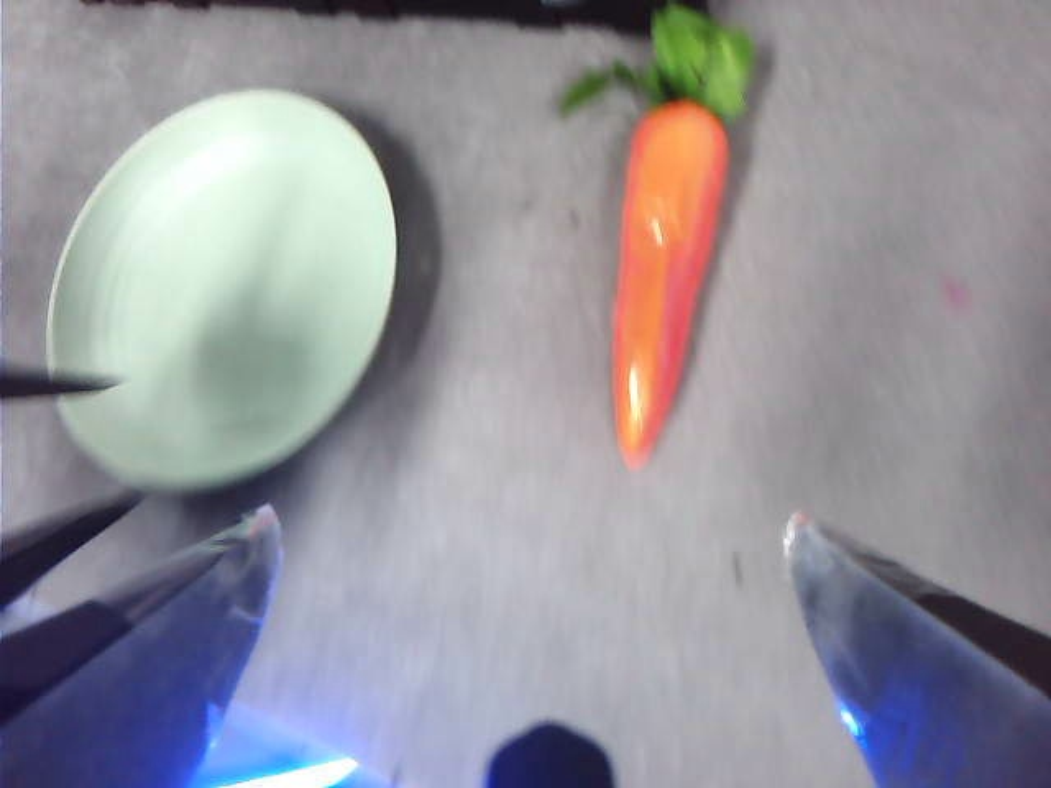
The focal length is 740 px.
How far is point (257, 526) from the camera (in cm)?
12.2
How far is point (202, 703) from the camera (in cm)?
9.9
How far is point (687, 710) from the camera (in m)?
0.281
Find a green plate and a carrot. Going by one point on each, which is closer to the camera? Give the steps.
Green plate: at (224, 279), depth ~ 38.8 cm
Carrot: at (695, 82), depth ~ 30.8 cm
Comparison: 30.8 < 38.8
Closer: carrot
